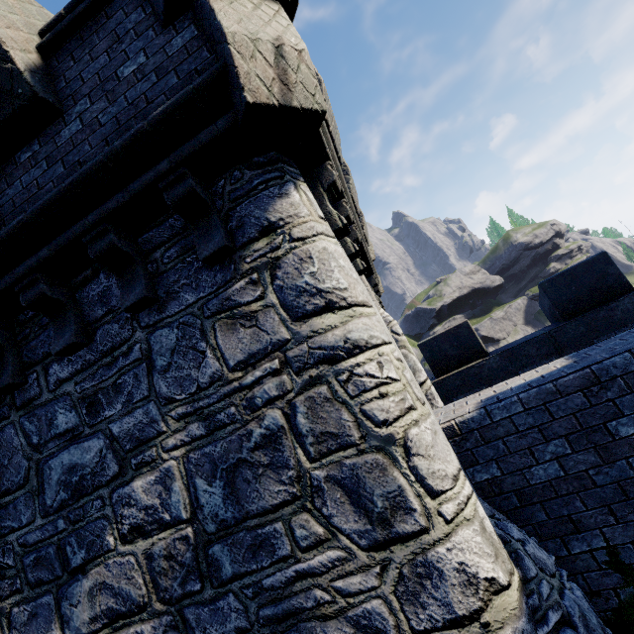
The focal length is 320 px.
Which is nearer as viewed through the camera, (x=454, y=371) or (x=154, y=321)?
(x=154, y=321)

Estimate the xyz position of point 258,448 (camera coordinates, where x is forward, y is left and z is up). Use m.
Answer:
(2.89, 0.54, -1.20)

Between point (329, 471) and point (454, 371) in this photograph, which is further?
point (454, 371)

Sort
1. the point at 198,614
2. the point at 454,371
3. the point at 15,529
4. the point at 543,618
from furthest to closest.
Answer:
the point at 454,371
the point at 15,529
the point at 198,614
the point at 543,618

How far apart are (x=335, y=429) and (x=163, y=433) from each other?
175 cm

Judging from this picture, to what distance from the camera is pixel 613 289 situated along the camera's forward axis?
21.6ft

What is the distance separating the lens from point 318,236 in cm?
307

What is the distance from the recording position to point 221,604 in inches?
111

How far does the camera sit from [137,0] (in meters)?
3.21

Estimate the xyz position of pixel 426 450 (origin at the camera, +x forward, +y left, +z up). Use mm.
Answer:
(2609, -901, -1097)

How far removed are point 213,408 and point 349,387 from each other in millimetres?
1342

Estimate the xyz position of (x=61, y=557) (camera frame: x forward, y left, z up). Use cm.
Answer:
(334, 268, -253)

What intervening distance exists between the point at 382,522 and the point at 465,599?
75 centimetres

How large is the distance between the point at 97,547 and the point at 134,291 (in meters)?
2.63

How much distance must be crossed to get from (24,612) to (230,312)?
155 inches

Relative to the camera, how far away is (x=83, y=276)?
12.0 feet

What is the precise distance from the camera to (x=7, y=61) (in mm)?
3020

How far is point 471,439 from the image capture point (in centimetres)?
380

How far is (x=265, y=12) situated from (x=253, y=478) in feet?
14.5

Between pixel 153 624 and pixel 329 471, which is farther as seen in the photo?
pixel 153 624

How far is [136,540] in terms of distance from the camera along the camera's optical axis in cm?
312

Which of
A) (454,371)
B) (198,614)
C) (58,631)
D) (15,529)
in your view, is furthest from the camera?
(454,371)

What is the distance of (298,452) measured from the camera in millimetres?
2791
